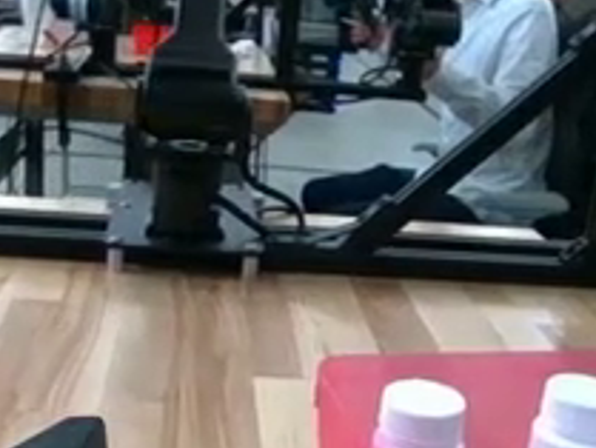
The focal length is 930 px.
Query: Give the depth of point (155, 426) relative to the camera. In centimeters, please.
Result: Approximately 49.9 cm.
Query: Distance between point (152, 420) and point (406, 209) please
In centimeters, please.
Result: Close to 34.1 cm.
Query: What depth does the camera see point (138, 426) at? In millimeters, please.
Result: Point (138, 426) sits about 497 mm away.
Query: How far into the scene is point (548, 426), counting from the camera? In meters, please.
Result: Somewhere near 0.398 m.
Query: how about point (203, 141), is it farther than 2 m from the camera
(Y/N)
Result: N
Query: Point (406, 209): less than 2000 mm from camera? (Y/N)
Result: Y
